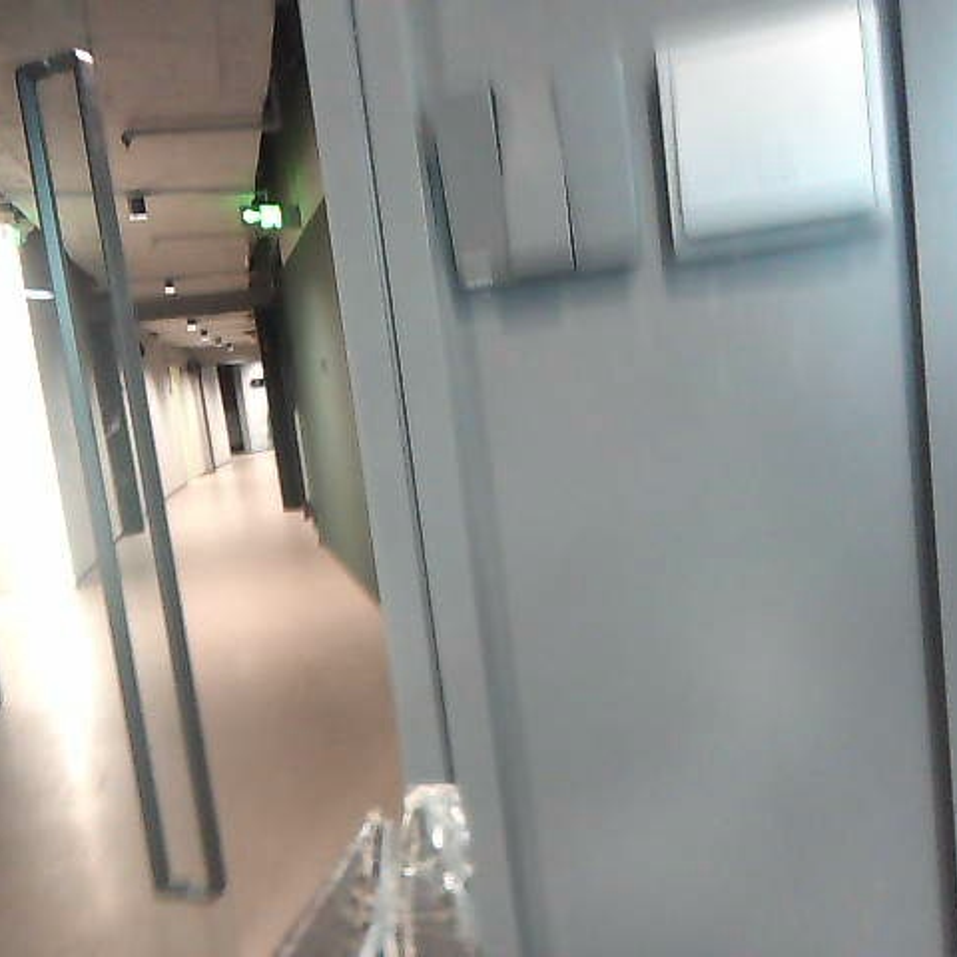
side-to-side offset of the grey multi-rocker switch plate at (533,182) from fingertips
Reply in plain English.
The left-right offset of the grey multi-rocker switch plate at (533,182) with respect to the end effector is 2.2cm right.
Estimate the vertical offset, in the tool frame, from the end-effector axis to the larger white square plate at (768,128). Reply in plain English.
The vertical component of the larger white square plate at (768,128)'s offset from the gripper axis, in the wrist image, is 1.0cm up.
The larger white square plate at (768,128): still ahead of the fingertips after they advance 50cm in the direction they face? Return a boolean.
false
How far is the larger white square plate at (768,128) displaced sideways from the gripper fingers? Reply in plain English.
The lateral offset of the larger white square plate at (768,128) from the gripper fingertips is 11.5cm right.
Looking down the gripper's axis, how far ahead of the tips is the grey multi-rocker switch plate at (533,182)? Reply in plain English.
Moving straight along its axis, the tool tip reaches the level of the grey multi-rocker switch plate at (533,182) after 33.5cm.
